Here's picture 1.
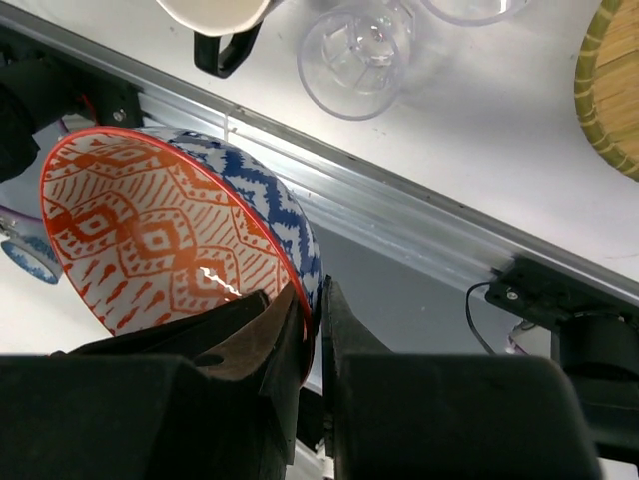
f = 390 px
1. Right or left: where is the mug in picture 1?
left
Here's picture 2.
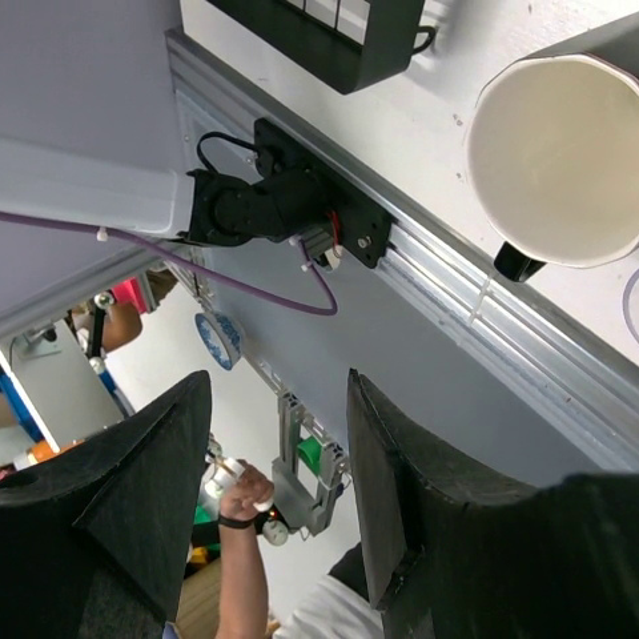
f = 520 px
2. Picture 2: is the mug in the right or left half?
right
